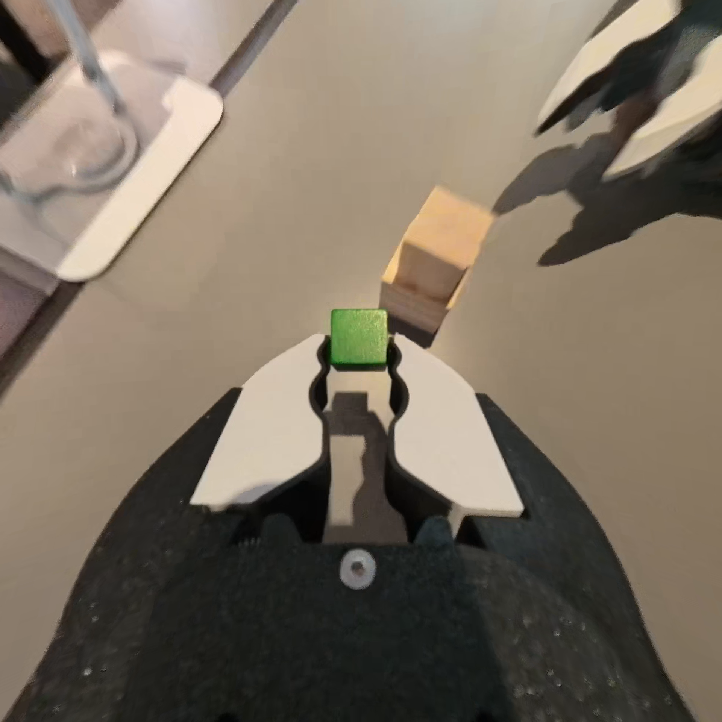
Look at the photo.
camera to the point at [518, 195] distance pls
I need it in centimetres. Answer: 27.7 centimetres
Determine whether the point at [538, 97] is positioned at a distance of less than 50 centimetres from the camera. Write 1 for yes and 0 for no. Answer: 1
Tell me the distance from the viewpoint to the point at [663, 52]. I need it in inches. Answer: 8.0 inches
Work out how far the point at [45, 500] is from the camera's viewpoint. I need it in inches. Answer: 8.7 inches
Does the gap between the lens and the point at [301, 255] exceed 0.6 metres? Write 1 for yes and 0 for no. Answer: 0
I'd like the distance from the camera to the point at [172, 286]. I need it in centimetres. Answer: 25.9 centimetres
